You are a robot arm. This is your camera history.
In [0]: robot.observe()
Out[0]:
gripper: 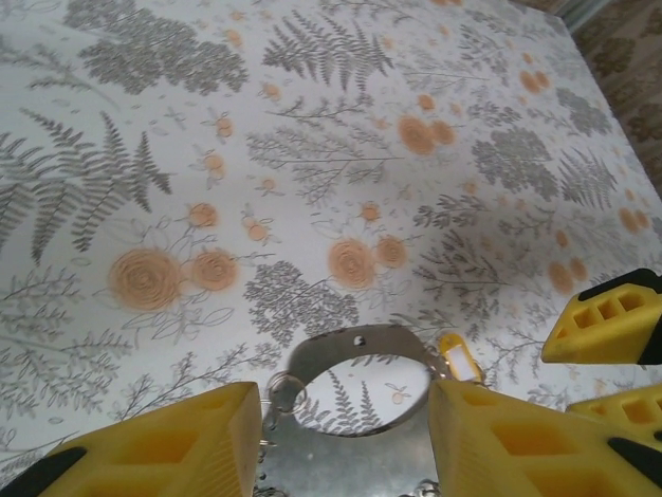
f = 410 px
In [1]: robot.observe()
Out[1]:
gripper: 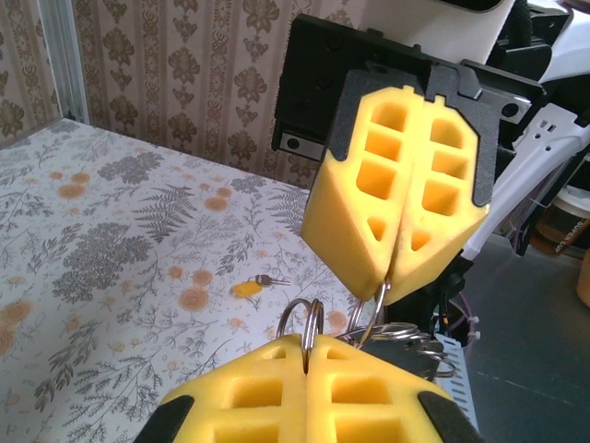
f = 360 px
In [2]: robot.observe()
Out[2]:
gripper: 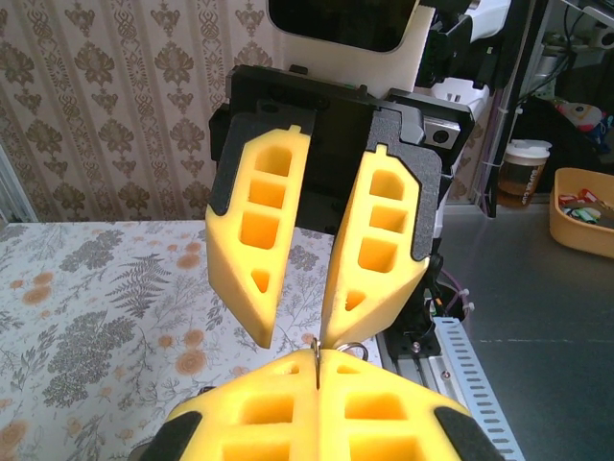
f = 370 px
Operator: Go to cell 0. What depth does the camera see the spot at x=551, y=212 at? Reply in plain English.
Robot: Estimated at 48.1 cm.
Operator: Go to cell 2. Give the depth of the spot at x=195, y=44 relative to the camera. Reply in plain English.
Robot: Its depth is about 64.8 cm.
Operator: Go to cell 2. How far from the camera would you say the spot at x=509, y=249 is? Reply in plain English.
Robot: 70.4 cm from the camera.
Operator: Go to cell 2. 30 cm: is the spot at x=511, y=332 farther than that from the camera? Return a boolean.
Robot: True
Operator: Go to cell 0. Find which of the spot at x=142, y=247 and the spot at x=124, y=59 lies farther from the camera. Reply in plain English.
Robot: Farther: the spot at x=124, y=59
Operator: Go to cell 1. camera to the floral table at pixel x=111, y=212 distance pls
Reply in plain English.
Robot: 58.0 cm, roughly.
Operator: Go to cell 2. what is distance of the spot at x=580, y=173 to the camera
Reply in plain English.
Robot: Somewhere near 80.6 cm.
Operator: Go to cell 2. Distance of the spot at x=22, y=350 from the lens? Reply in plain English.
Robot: I'd estimate 51.1 cm.
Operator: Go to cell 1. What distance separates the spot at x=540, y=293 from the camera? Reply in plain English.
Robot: Approximately 65.7 cm.
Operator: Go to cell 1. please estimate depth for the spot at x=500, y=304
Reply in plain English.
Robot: It's roughly 61.4 cm from the lens.
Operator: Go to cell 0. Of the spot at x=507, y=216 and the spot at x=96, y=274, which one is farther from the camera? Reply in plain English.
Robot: That's the spot at x=507, y=216.
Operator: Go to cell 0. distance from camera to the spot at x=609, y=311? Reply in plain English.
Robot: It's 21.9 cm away.
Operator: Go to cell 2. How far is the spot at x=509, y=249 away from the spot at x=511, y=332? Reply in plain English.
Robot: Approximately 21.5 cm.
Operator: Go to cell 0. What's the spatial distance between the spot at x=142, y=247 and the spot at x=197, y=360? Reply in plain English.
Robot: That's roughly 7.7 cm.
